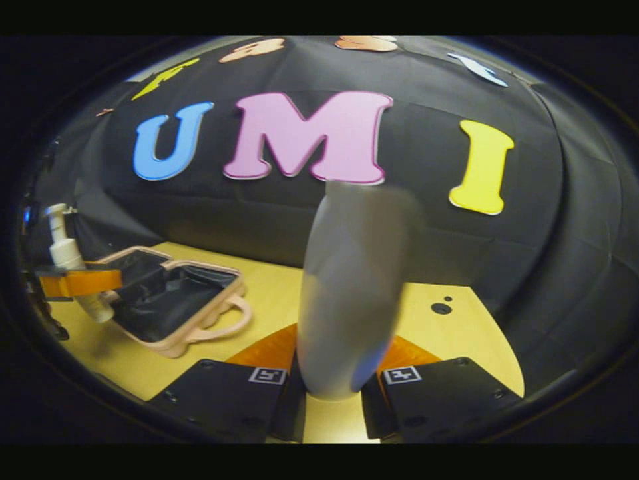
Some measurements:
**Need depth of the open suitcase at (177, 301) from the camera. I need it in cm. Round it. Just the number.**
33

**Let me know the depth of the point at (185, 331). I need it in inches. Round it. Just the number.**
9

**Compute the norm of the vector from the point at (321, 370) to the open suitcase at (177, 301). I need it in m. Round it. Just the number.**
0.41

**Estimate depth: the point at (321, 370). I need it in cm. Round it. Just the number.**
7

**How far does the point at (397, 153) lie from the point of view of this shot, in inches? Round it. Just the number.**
13

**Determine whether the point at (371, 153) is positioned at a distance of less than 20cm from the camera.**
no

